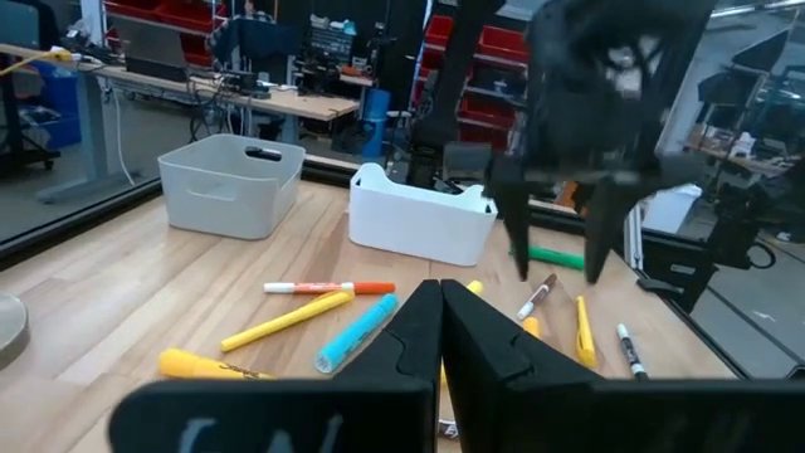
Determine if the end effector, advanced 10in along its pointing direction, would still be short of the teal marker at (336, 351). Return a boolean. false
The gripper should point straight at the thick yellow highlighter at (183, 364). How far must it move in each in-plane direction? 6.6in to the left, 5.2in down
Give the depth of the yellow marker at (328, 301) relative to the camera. approx. 15.7in
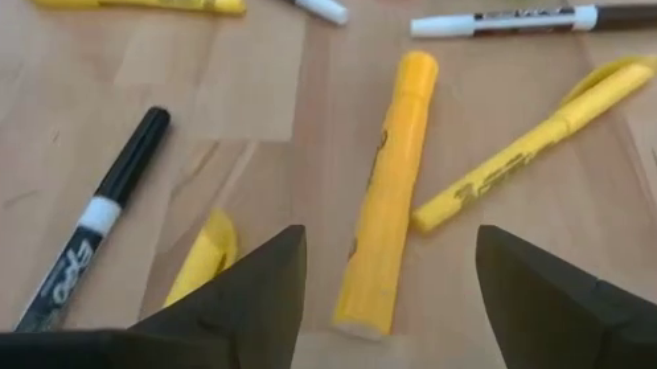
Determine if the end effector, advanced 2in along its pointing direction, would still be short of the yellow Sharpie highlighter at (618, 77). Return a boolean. true
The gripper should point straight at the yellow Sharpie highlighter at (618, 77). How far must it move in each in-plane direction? 4.1in to the right, 1.1in up
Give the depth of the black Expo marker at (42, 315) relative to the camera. approx. 5.5in
